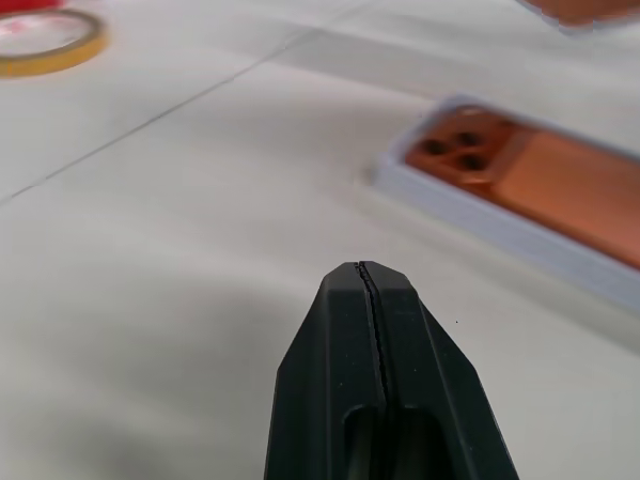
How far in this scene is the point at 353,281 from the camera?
0.080 m

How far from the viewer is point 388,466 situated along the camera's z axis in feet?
0.206

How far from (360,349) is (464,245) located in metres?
0.156

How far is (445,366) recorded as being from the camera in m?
0.064

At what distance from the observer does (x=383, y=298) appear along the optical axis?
0.241 ft

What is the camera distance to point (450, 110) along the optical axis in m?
0.245

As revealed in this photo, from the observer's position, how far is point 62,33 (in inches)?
14.73

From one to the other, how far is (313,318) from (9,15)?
1.562 ft

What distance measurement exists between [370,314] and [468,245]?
15.0 centimetres

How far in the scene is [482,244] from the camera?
206 mm

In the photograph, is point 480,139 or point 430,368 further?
point 480,139

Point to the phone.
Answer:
(577, 189)

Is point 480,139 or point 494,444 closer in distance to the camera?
point 494,444

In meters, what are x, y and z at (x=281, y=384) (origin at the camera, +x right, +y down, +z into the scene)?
(-0.006, 0.022, 0.064)

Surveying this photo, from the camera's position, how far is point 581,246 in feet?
0.598

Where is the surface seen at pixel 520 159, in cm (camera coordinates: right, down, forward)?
(10.2, -4.1, 21.2)
